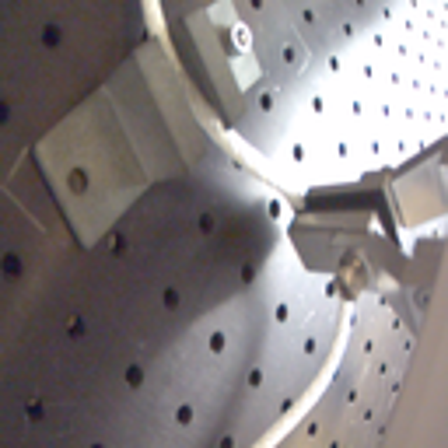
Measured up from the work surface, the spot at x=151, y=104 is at 1.0 in.
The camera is 4.5 in above the work surface.
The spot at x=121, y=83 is 0.6 in above the work surface.
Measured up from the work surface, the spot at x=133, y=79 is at 0.9 in.
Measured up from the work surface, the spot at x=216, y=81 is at 1.1 in.
